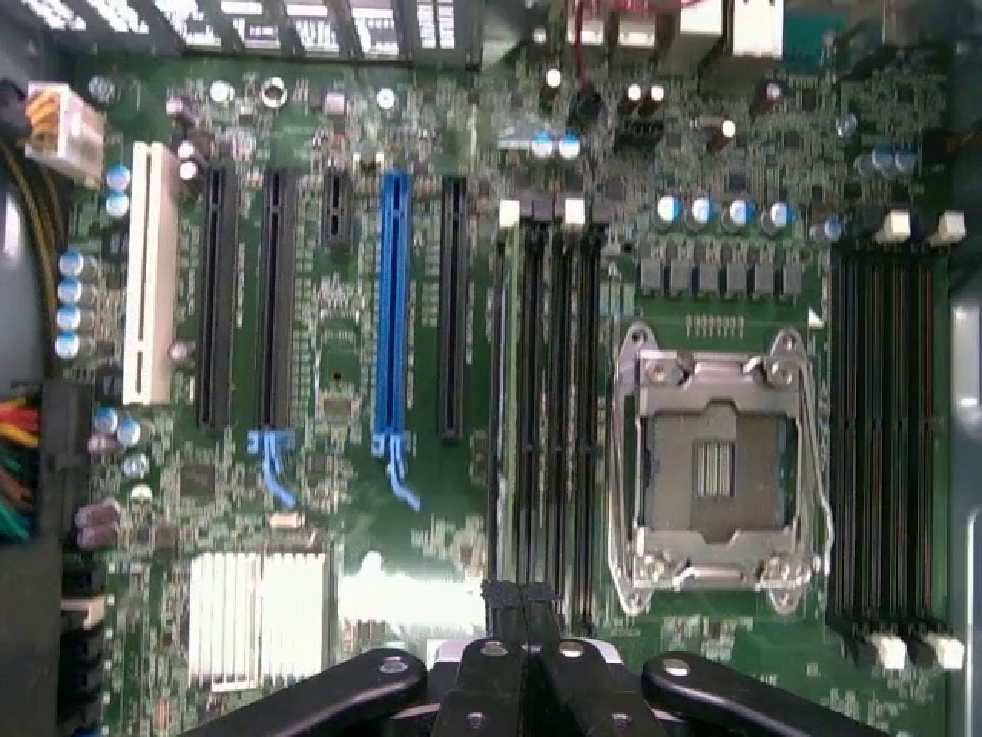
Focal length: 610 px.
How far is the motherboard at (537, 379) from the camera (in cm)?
22.0
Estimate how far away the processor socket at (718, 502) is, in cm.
21.5
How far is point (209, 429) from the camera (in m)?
0.20
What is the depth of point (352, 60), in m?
0.22
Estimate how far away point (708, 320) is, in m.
0.22
